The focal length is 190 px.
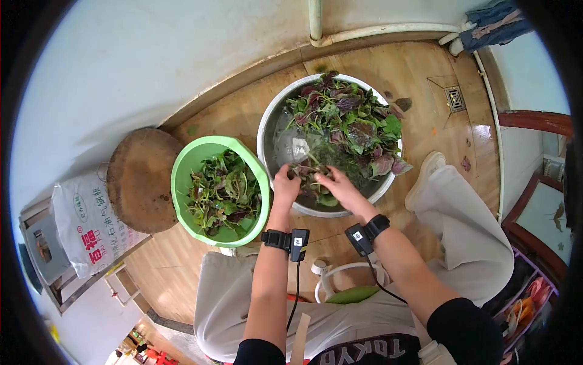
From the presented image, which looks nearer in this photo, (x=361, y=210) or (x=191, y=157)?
(x=361, y=210)

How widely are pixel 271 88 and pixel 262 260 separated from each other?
0.498 metres

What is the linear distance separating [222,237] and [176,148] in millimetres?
347

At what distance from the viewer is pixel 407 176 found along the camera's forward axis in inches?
21.45

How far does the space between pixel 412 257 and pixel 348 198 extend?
7.61 inches

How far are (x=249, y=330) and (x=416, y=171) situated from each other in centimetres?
64.5

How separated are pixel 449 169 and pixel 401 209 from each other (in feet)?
0.803

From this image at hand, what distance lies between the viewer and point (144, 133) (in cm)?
40.1

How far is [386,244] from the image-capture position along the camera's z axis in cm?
33.5

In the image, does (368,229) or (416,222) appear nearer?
(368,229)

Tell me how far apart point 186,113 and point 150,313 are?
70.41 inches

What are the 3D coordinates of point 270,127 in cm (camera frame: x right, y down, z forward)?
(-6.9, -15.7, 49.2)

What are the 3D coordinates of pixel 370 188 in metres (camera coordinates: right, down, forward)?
(0.234, 0.009, 0.558)

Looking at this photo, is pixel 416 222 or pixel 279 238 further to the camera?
pixel 416 222

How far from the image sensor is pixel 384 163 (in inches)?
16.09

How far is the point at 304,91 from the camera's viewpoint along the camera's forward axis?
1.462 feet

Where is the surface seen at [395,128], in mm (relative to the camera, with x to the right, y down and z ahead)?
(255, -147, 416)

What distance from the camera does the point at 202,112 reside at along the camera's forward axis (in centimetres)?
58.3

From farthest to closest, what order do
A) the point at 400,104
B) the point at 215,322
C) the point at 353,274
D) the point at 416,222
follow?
the point at 353,274 > the point at 416,222 > the point at 400,104 > the point at 215,322

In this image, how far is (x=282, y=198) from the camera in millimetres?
399

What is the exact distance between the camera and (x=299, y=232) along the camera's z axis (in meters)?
0.371

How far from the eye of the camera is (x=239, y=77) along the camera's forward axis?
1.525 feet

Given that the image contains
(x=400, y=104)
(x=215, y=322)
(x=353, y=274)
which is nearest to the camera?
(x=215, y=322)
